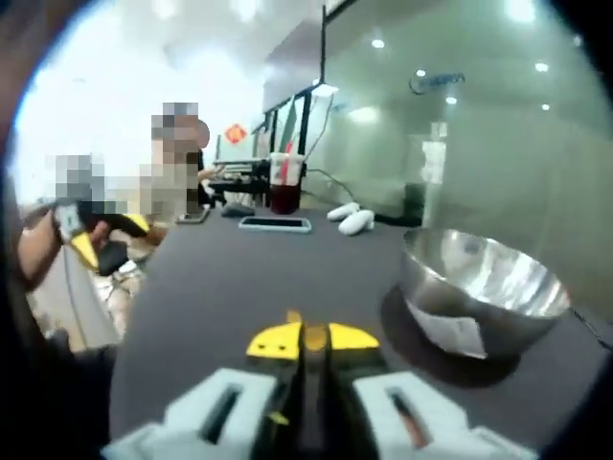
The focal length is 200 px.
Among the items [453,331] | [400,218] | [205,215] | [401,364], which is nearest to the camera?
[453,331]

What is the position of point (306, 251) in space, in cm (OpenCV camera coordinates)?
(-1.6, 3.4, 35.0)

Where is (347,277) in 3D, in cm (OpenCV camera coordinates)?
(4.5, 6.3, 27.4)

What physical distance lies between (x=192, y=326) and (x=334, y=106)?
48.19 inches

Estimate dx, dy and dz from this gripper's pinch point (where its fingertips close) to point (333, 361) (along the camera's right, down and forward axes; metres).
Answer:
(-0.004, -0.003, -0.059)

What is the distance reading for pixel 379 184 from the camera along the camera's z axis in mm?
803

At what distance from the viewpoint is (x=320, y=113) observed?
1.179 m

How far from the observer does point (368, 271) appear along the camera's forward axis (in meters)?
0.296

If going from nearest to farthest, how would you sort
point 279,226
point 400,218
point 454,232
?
1. point 454,232
2. point 279,226
3. point 400,218

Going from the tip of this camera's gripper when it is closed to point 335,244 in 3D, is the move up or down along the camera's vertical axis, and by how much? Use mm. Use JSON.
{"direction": "up", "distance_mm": 30}

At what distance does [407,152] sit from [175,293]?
772 millimetres

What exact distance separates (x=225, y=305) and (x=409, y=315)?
0.202 meters

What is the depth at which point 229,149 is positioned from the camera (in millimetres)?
2699

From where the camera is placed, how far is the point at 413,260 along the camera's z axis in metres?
0.131

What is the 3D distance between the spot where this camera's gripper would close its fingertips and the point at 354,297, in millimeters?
109

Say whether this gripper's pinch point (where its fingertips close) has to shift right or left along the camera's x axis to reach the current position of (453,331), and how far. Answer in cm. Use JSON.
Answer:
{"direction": "right", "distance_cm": 8.0}

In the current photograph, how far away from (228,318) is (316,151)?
1263mm

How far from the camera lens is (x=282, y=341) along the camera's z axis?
0.085 meters

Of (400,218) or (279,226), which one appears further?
(400,218)

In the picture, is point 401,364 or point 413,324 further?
point 413,324

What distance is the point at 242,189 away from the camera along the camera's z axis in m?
1.606

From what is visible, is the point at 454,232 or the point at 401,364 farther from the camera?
the point at 454,232

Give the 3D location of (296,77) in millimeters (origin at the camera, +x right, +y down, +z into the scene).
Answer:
(-70, -582, 590)

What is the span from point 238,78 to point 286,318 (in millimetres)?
3193

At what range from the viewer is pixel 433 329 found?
12.0 centimetres

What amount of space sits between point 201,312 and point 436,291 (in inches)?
8.14

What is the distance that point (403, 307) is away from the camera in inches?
8.34
